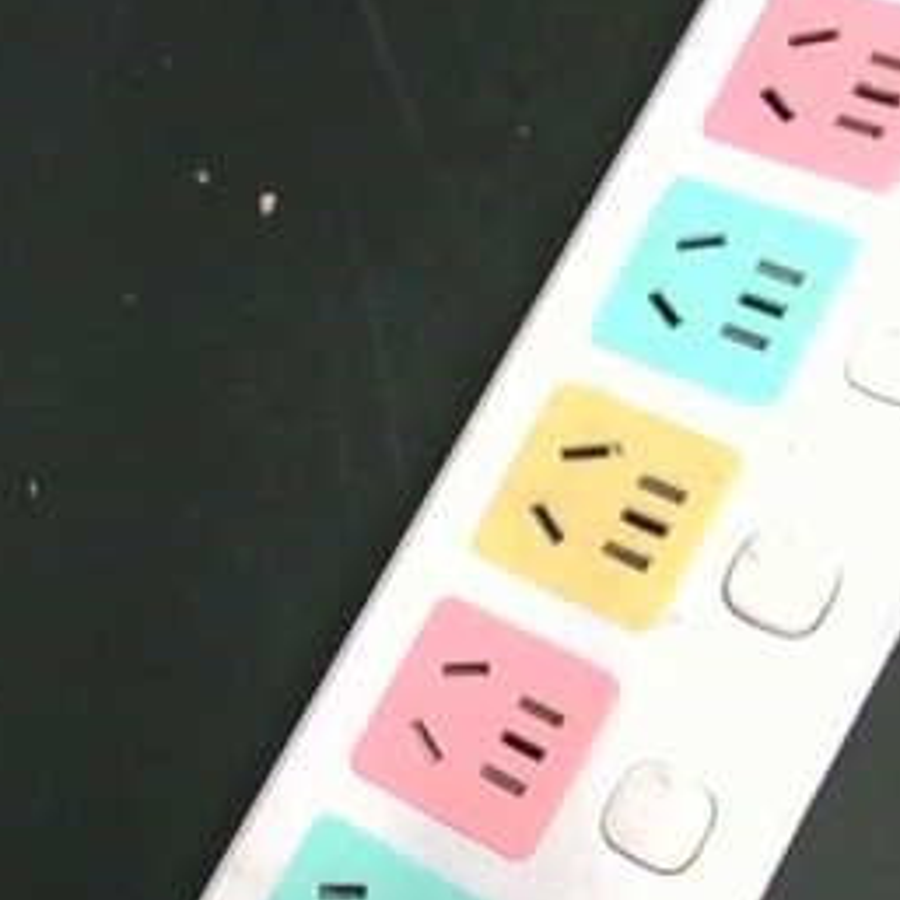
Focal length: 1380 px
In real life, the one that is shorter in length out of the socket seen at (x=485, y=723) and the white square button seen at (x=656, y=810) is the white square button.
The photo shows the socket seen at (x=485, y=723), relative to the white square button seen at (x=656, y=810), on the left.
For horizontal centring in the image, the yellow outlet seen at (x=611, y=499) has to move to the left.
